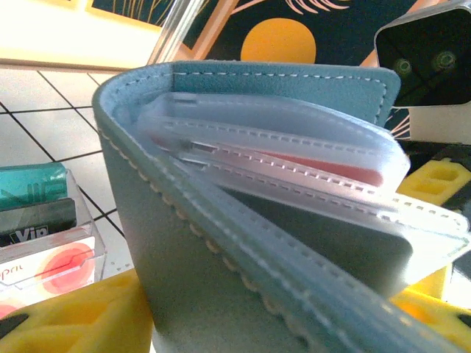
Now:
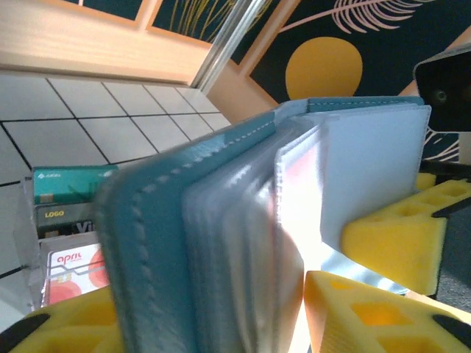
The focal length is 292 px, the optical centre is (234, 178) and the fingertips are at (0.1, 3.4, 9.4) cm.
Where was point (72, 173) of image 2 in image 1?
[5, 175]
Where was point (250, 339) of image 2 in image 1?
out of view
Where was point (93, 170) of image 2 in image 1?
[33, 170]
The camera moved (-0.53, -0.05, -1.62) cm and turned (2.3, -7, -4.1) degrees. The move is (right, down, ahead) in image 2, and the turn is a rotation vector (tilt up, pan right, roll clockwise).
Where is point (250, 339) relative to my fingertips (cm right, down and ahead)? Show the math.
Same point in image 1: out of view, so can't triangulate
Estimated depth ≈ 7.7 cm
Right of the camera = (x − centre x) × depth / focal length = (250 − 234) × 7.7 / 292 = 0.4 cm
Down from the camera = (y − centre y) × depth / focal length = (339 − 178) × 7.7 / 292 = 4.2 cm
From the fingertips = (right, down, depth) − fingertips = (0.4, 4.2, 7.7) − (0.1, 3.4, 9.4) = (0.3, 0.8, -1.7) cm
Would closing now pinch that exact spot? yes
